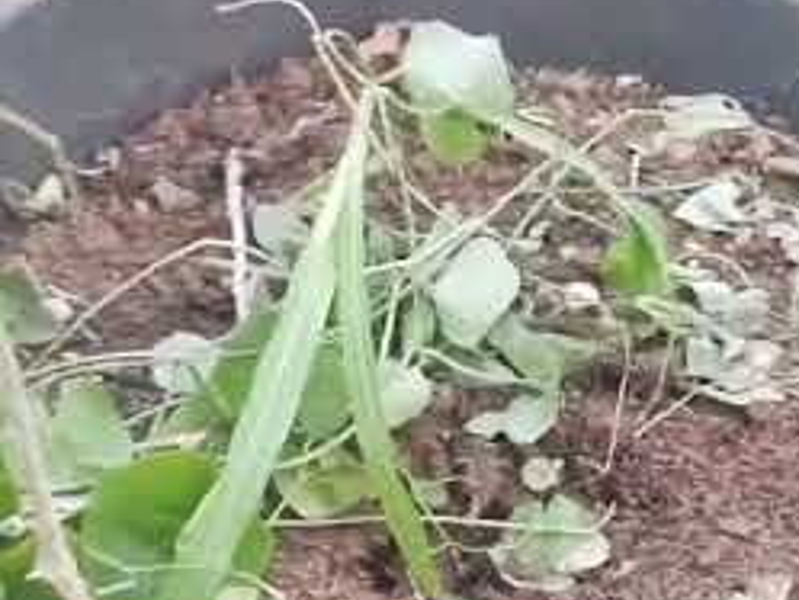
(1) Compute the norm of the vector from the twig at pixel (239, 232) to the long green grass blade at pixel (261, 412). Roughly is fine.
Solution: Roughly 0.2 m in a straight line.
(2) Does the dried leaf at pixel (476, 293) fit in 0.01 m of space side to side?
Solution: No
